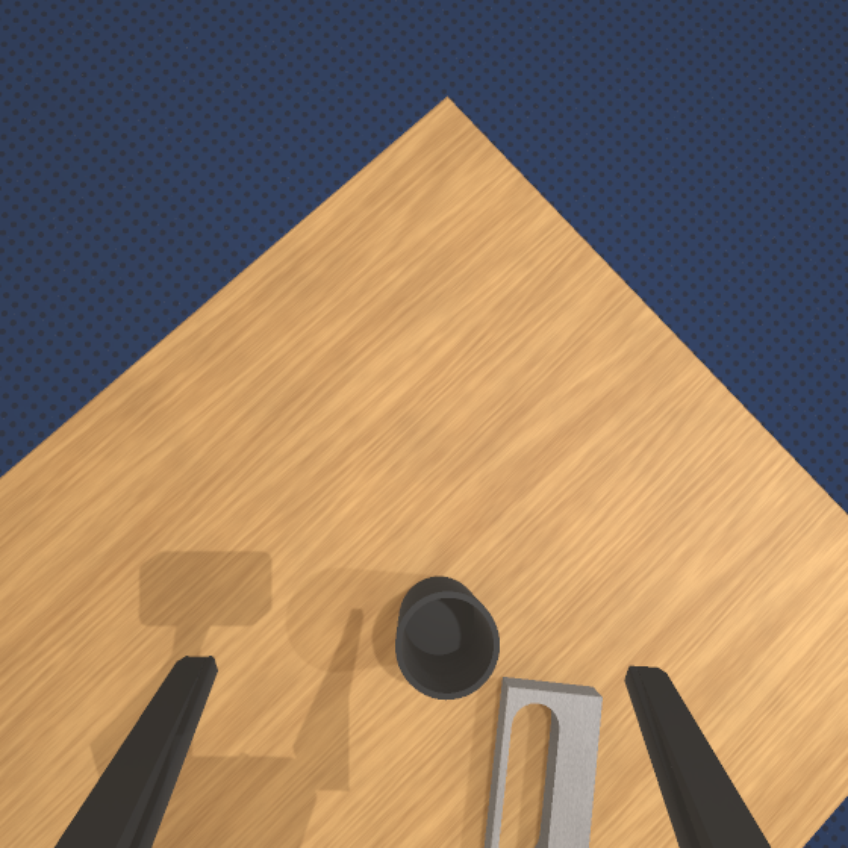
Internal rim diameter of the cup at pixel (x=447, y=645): 5.5cm
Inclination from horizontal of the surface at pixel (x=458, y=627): 0 deg
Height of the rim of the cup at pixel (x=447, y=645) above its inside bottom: 5.8cm
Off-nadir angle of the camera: 6 deg
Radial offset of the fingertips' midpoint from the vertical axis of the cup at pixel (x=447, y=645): 7.0cm
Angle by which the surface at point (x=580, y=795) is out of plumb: 90 deg
